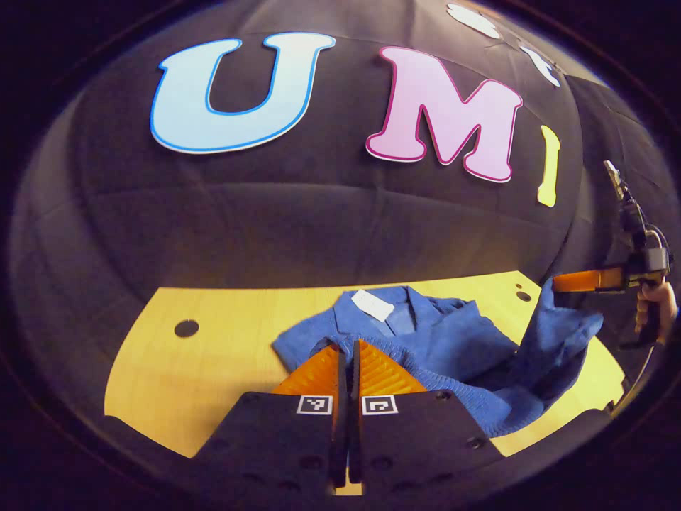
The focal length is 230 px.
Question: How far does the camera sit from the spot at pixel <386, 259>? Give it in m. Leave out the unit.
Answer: 0.484

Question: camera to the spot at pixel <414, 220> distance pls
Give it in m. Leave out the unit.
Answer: 0.437

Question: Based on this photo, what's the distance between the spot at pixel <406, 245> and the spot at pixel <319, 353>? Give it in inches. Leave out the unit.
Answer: 15.3

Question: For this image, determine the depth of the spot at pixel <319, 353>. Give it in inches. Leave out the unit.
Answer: 4.8

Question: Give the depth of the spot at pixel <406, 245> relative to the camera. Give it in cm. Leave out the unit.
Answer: 46.9

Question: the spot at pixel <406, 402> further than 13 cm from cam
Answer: no

